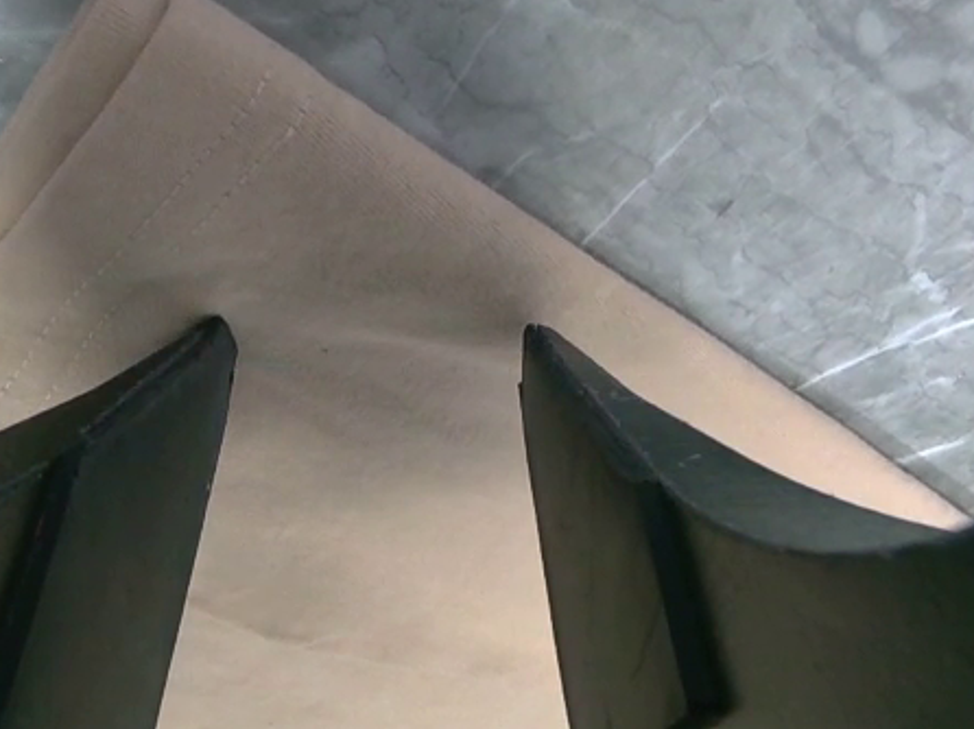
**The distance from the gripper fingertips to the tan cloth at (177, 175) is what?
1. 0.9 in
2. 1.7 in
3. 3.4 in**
2.

